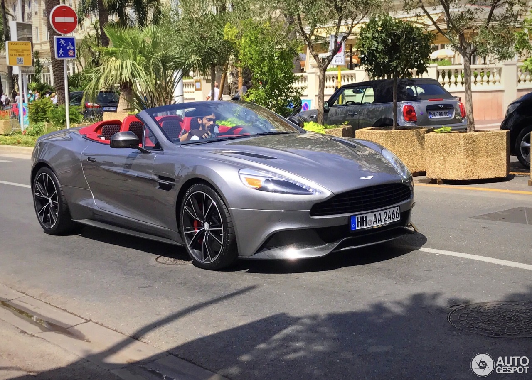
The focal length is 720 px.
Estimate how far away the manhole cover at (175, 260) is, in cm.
650.4
